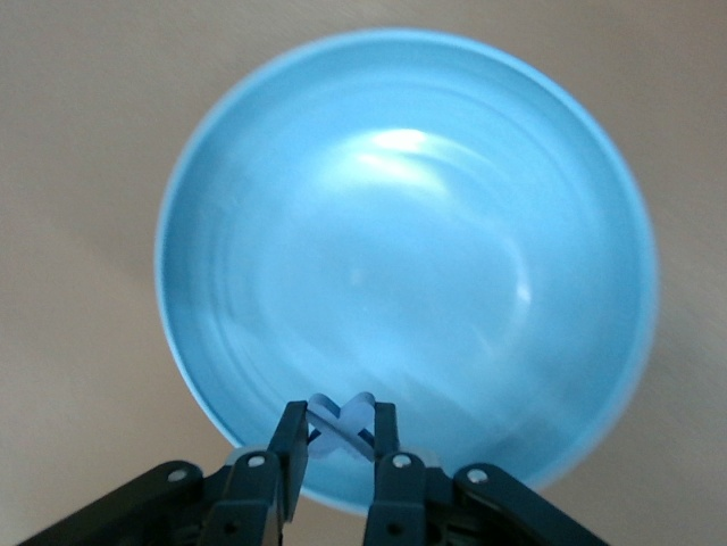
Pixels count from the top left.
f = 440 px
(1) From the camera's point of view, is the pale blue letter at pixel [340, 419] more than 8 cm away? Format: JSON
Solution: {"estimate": true}
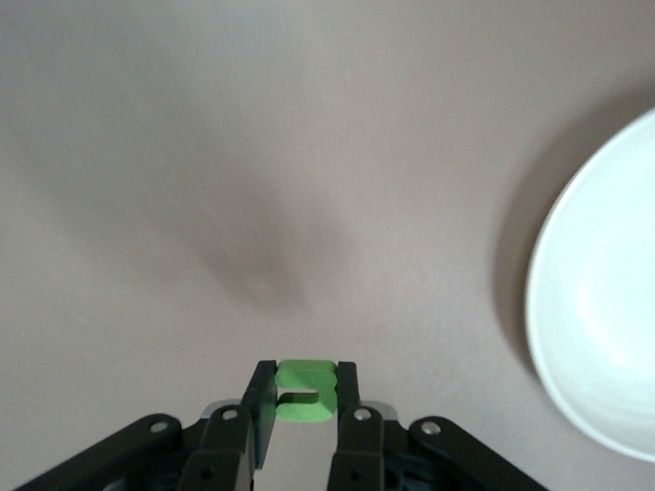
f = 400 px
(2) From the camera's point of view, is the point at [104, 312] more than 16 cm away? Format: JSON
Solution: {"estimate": true}
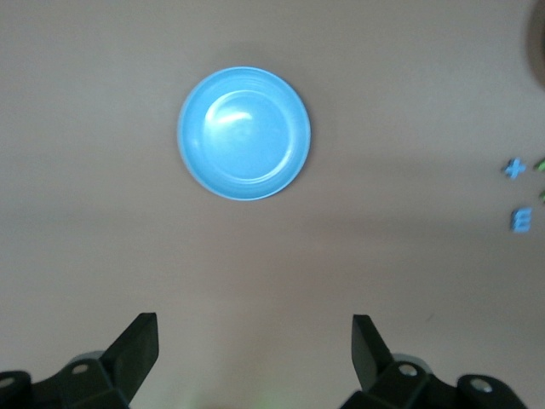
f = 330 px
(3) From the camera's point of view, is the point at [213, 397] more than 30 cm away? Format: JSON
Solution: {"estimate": true}
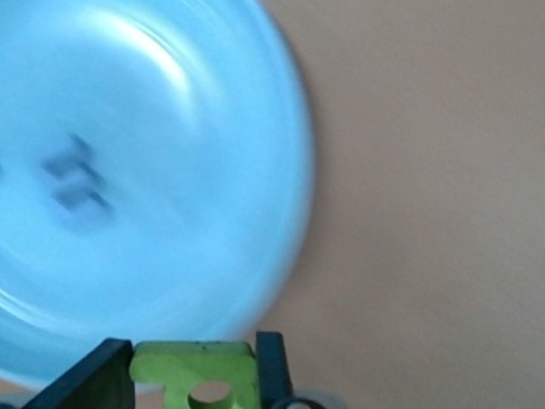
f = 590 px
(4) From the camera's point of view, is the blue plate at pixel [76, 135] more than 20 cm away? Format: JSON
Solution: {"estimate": true}
